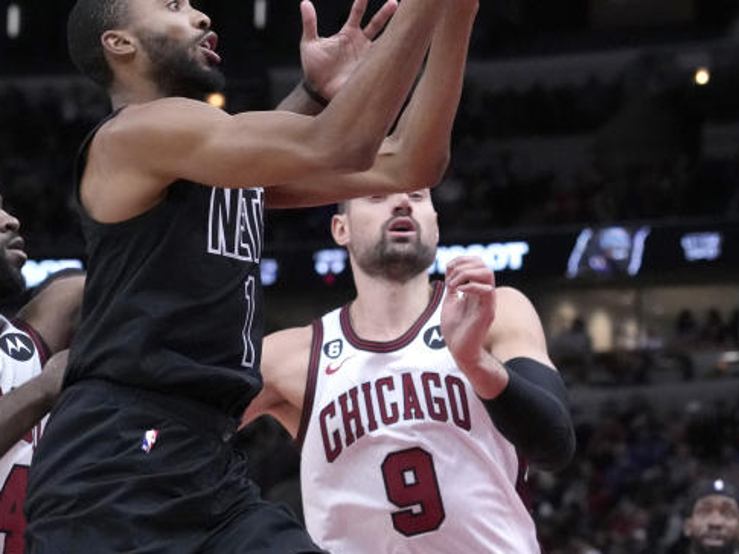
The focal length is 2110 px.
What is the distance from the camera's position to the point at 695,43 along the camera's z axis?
3248 cm

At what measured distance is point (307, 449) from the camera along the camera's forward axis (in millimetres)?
6446

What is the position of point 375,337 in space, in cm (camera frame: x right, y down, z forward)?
(2, 19, 659)

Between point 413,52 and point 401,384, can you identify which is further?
point 401,384

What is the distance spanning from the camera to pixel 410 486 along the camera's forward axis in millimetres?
6254

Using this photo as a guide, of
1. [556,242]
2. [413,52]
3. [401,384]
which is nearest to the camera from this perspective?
[413,52]

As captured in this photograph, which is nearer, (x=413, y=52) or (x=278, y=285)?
(x=413, y=52)

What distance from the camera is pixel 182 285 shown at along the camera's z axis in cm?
480

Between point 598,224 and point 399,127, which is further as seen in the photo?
point 598,224

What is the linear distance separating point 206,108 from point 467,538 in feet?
6.57

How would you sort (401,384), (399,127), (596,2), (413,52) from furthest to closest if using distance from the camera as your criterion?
(596,2) > (401,384) > (399,127) > (413,52)

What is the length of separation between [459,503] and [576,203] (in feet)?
76.7

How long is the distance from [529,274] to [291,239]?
11.5 feet

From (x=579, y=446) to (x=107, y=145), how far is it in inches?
756

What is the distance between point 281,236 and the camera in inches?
1198

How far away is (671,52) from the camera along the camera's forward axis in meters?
32.0

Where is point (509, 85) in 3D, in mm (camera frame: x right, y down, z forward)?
(2160, -2952, 32712)

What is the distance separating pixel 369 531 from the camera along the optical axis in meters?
6.29

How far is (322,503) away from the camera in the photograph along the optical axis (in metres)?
6.36

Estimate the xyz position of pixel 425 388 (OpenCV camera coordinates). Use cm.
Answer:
(17, 34, 638)

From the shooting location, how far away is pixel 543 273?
28951 mm

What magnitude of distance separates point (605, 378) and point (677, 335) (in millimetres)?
2040

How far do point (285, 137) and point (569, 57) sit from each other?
28700 mm
